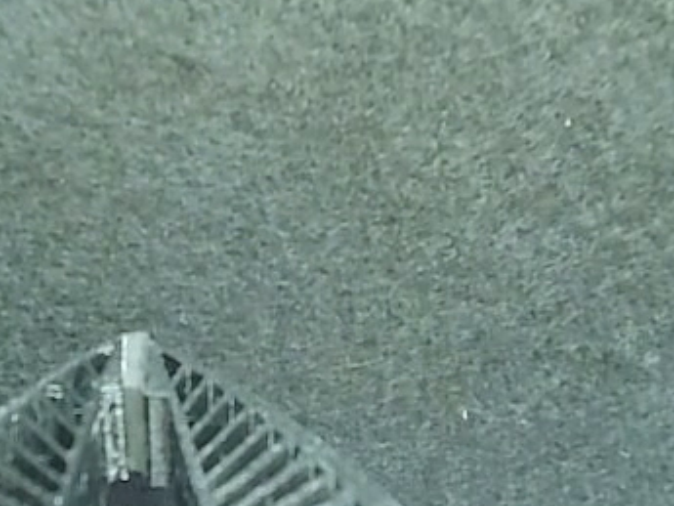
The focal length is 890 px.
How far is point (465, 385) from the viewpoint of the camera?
0.144 meters

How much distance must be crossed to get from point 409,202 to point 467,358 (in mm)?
26

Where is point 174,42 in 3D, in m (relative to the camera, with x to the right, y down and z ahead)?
(-0.025, -0.033, 0.134)

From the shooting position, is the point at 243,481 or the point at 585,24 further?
the point at 585,24

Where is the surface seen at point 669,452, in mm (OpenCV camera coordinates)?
(52, 31, 150)

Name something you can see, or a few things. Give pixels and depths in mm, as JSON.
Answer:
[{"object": "mat", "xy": [399, 79], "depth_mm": 141}]

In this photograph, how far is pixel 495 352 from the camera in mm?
144

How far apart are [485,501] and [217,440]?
0.056m

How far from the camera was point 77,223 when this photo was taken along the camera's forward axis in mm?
132

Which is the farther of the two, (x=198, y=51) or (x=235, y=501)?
(x=198, y=51)

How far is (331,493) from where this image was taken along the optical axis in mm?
98

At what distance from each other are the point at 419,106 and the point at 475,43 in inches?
0.52

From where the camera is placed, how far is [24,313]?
0.428 feet

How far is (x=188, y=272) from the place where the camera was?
0.135 m

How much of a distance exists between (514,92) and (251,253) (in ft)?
0.159

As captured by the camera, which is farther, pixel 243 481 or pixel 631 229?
pixel 631 229

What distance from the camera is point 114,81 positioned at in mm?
133

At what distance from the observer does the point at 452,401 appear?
0.470 ft
